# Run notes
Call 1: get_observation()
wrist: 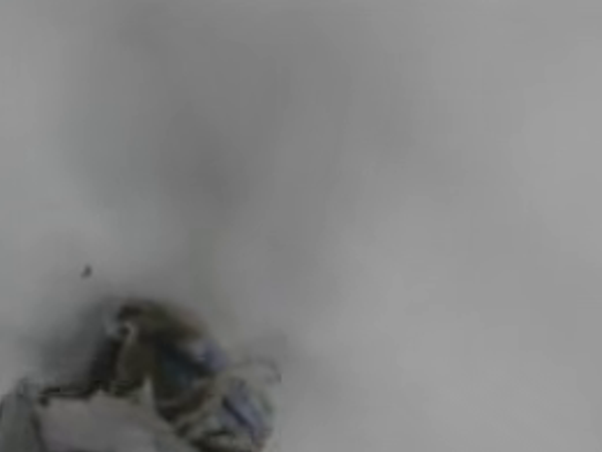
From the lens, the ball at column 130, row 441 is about 0.123 meters away.
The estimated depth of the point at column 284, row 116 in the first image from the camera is 0.147 meters.
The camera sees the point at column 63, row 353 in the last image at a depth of 0.153 meters.
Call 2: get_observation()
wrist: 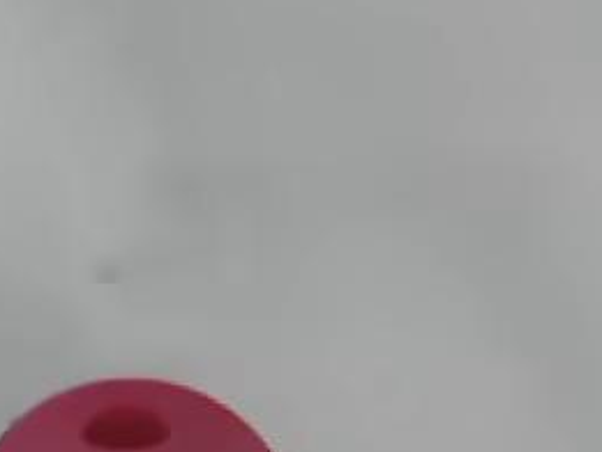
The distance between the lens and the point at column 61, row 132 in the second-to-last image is 0.143 meters.
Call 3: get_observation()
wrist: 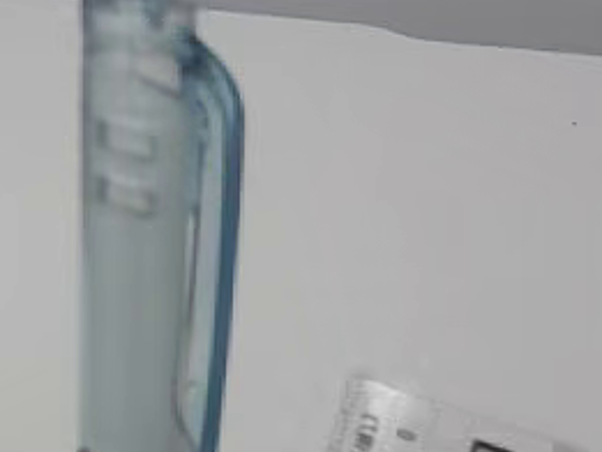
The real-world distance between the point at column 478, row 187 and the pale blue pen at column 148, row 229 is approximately 0.493 meters.
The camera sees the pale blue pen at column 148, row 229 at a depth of 0.100 meters.
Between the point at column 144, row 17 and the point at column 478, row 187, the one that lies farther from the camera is the point at column 478, row 187.
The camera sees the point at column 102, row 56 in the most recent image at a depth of 0.100 meters.
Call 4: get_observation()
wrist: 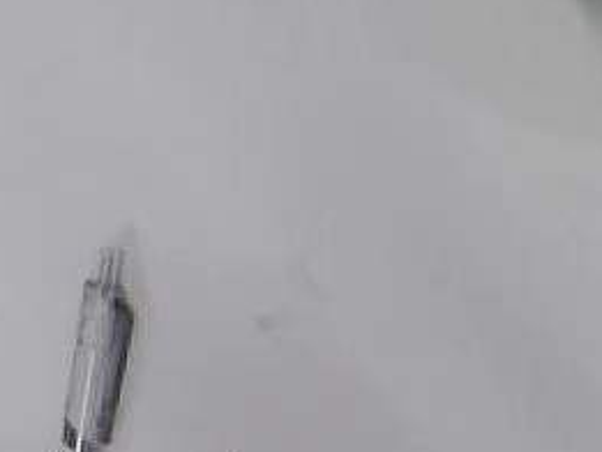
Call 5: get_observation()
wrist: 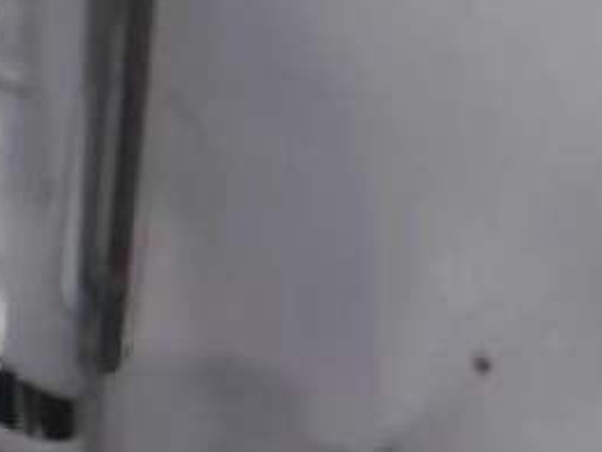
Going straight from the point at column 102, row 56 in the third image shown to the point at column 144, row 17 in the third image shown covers 0.005 meters.
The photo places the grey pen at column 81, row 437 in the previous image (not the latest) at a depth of 0.325 meters.
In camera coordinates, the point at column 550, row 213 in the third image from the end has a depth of 0.555 meters.
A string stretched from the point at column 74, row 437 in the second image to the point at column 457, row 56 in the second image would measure 0.099 meters.
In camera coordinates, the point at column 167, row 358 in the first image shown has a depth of 0.142 meters.
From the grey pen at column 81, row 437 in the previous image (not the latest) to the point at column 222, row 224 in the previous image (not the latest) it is 0.075 meters.
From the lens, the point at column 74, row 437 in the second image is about 0.100 meters away.
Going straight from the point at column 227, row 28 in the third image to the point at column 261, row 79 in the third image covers 0.122 meters.
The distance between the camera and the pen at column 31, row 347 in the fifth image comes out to 0.096 meters.
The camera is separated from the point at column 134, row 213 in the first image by 0.148 meters.
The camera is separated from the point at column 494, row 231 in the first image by 0.158 meters.
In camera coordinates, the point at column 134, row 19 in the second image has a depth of 0.169 meters.
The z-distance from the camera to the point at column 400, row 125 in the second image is 0.179 meters.
